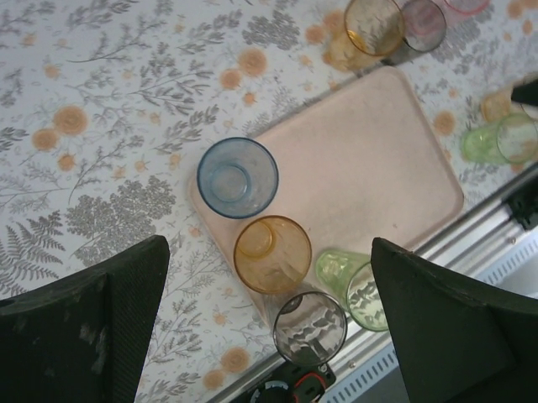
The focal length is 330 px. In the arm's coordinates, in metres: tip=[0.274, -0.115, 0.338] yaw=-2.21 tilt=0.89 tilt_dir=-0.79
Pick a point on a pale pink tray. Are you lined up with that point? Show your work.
Pale pink tray: at (365, 170)
Going straight down, the gripper lands at: (237, 222)
Error right in the image ≈ 0.208 m
Error up in the image ≈ 0.071 m
Image right, in the arm's axes = (cos(yaw), sin(yaw)) = (cos(-2.21), sin(-2.21)) = (-0.597, -0.803)
Image up, in the arm's axes = (-sin(yaw), cos(yaw)) = (0.803, -0.597)
Move = error right × image right + error up × image up = 0.208 × (-0.597, -0.803) + 0.071 × (0.803, -0.597) = (-0.067, -0.209) m
Target = tip + move = (0.274, -0.115) + (-0.067, -0.209) = (0.207, -0.324) m
Length of the move = √((-0.067)² + (-0.209)²) = 0.219 m
Lined up (within 0.02 m)? 0.219 ≥ 0.02, so no
